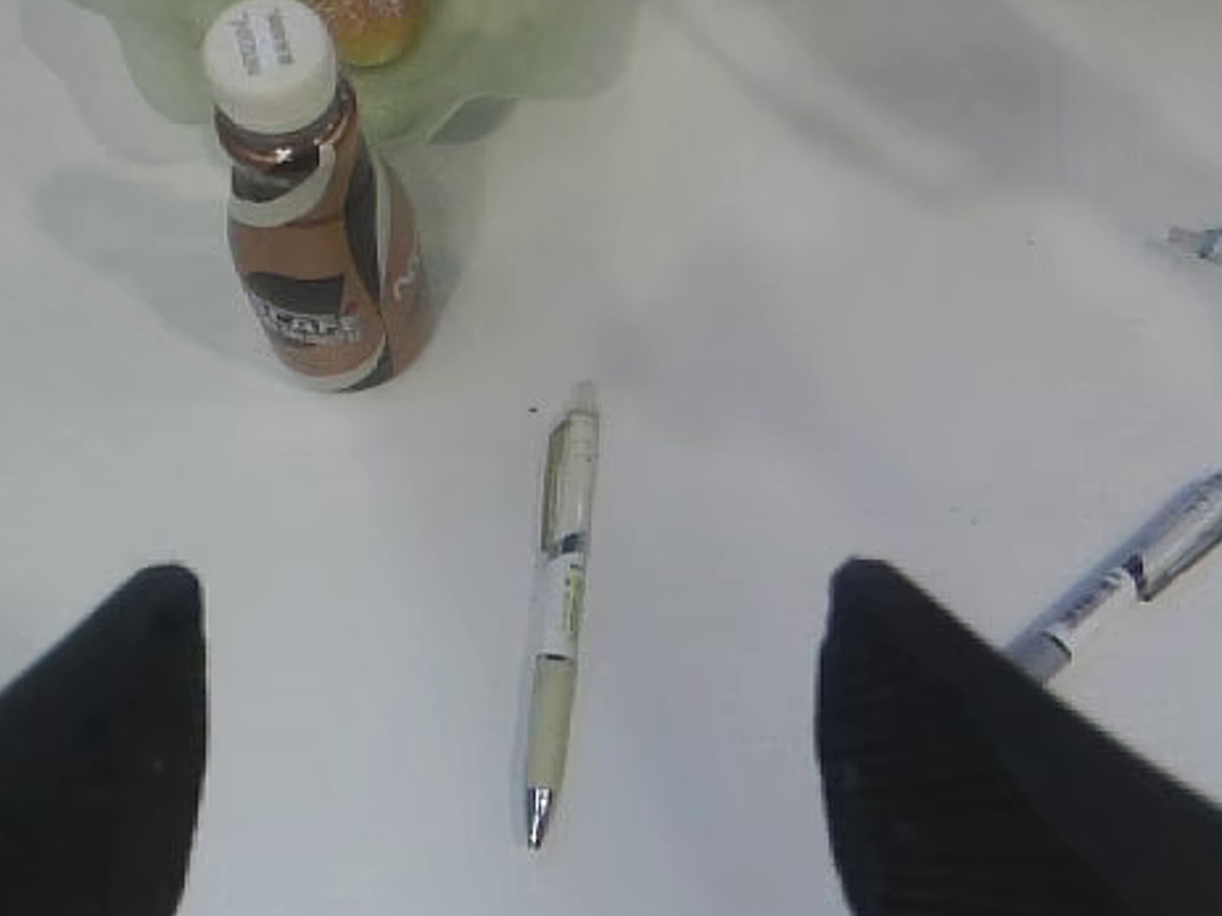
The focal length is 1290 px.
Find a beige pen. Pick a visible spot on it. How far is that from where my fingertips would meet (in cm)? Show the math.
Where the fingertips would meet: at (511, 656), depth ~ 12.0 cm
Beige pen: at (552, 613), depth ~ 40.9 cm
Forward = object depth - fingertip depth = 40.9 - 12.0 = 28.9 cm
Right of the fingertips ~ 1.8 cm
Down from the fingertips ~ 6.3 cm
Straight-line distance = sqrt(forward**2 + right**2 + down**2) = sqrt(28.9**2 + 1.8**2 + 6.3**2) = 29.6 cm
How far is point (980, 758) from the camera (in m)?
0.09
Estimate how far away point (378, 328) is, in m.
0.41
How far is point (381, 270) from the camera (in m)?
0.39
